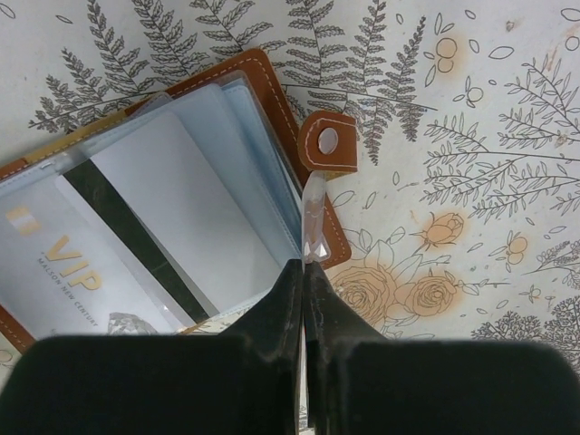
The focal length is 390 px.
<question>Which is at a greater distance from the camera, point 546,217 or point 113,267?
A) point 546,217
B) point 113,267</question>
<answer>A</answer>
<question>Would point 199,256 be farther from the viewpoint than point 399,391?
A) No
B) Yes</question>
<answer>B</answer>
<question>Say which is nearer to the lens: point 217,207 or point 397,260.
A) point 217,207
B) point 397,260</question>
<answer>A</answer>
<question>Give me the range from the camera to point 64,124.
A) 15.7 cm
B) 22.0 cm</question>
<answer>A</answer>
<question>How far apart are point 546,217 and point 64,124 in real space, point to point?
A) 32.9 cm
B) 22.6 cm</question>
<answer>B</answer>
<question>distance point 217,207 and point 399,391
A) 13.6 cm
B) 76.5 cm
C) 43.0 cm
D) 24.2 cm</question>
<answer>A</answer>
